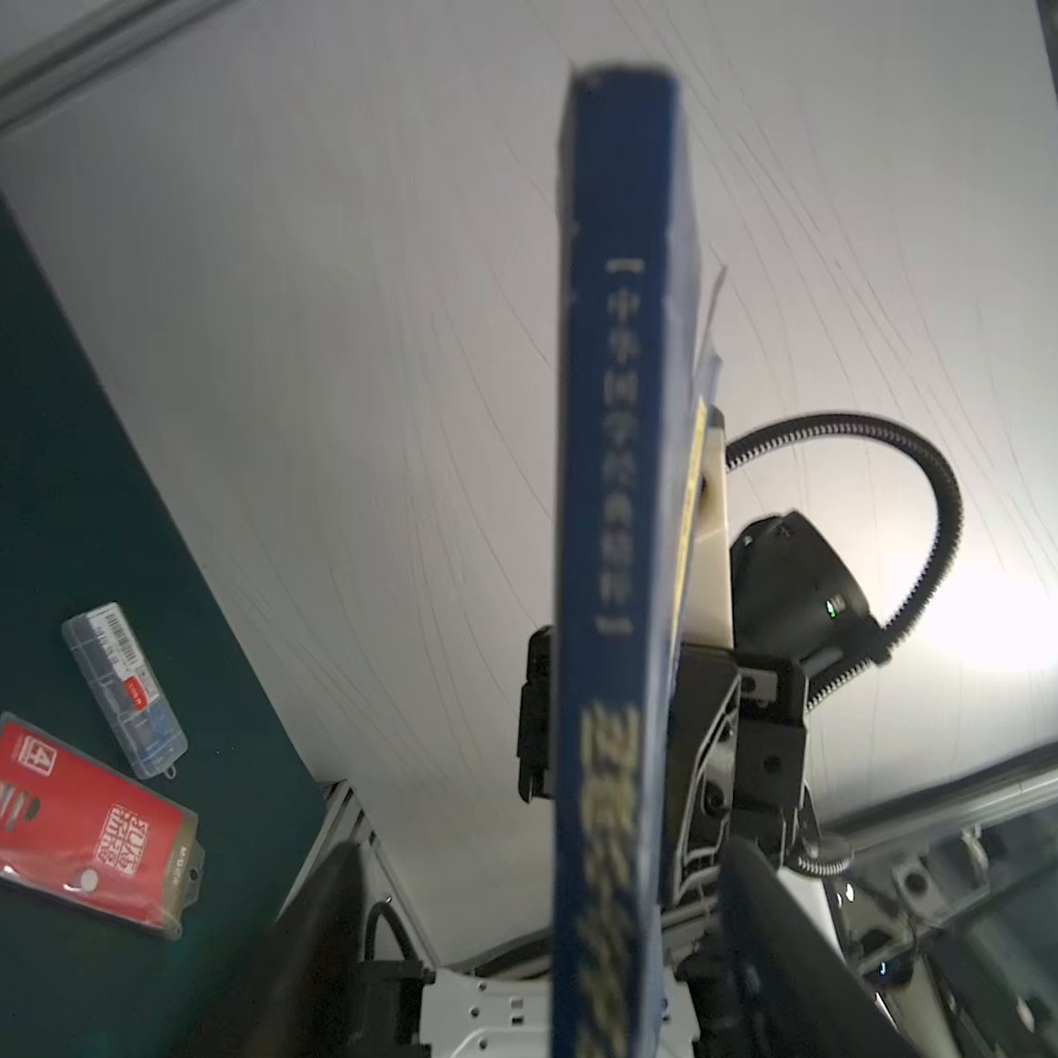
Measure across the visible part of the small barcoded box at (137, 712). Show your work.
Actual size: about 12.5 cm
Opposite edges: (87, 612), (167, 771)
Size in pixels = sqrt((167 - 87)^2 + (771 - 612)^2) = 178 px
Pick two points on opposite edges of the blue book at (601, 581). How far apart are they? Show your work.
Actual size: about 1.4 cm
Opposite edges: (556, 581), (682, 583)
Size in pixels = sqrt((682 - 556)^2 + (583 - 581)^2) = 126 px
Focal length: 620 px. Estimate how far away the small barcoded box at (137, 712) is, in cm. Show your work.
Distance from the camera = focal length * actual size / size in pixels = 620 * 12.5 / 178 = 43.5 cm
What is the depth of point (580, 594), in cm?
6.4
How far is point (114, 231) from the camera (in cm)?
60.1
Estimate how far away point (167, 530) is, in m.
0.580
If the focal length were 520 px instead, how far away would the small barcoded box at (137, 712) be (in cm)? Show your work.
Distance from the camera = focal length * actual size / size in pixels = 520 * 12.5 / 178 = 36.5 cm
